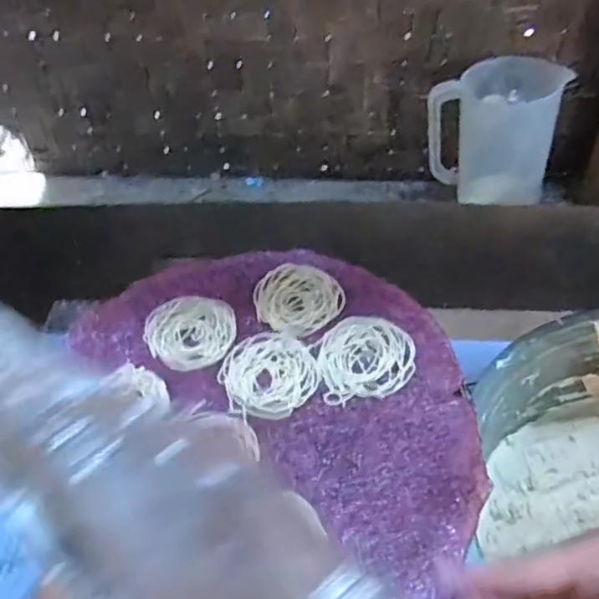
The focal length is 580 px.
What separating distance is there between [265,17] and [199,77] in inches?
4.66

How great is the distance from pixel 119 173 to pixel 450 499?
2.205ft

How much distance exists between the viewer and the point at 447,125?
0.69 meters

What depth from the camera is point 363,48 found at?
0.69m

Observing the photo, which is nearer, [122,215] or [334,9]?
[334,9]

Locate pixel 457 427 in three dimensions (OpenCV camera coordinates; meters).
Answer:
(0.121, 0.099, 0.447)

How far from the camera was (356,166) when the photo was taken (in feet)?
2.69

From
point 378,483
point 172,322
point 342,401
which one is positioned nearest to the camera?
point 378,483

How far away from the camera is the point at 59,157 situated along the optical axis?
85.4 cm

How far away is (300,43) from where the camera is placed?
0.69m

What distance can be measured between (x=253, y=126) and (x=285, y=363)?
16.21 inches

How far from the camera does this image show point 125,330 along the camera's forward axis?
529mm

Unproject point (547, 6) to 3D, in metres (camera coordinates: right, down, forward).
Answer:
(0.269, -0.318, 0.631)

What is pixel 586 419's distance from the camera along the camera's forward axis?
0.64 m

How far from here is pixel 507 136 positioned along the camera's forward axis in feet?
2.28

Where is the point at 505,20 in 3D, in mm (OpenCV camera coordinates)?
(230, -311, 647)

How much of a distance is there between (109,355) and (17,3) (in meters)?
0.46

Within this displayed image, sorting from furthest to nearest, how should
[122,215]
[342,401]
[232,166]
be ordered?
[232,166]
[122,215]
[342,401]

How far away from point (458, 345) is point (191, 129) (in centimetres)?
46.1

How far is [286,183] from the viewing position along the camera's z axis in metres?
0.85

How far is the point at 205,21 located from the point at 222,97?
4.06 inches

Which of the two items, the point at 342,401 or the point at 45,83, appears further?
the point at 45,83

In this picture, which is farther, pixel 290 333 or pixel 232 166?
pixel 232 166
